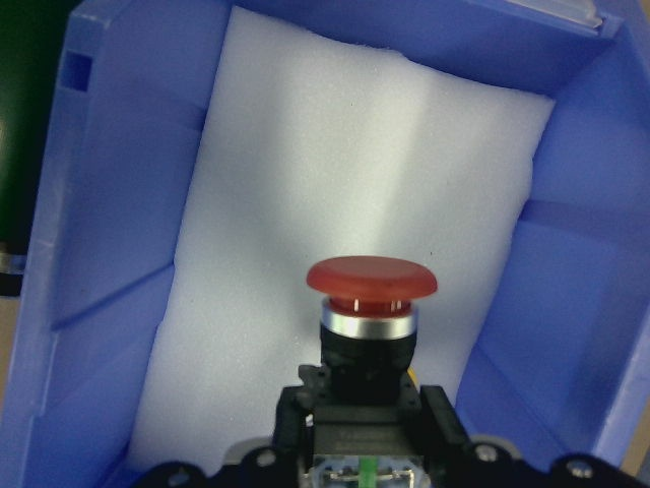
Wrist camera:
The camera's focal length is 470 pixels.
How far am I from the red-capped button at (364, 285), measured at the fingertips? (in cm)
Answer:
4.7 cm away.
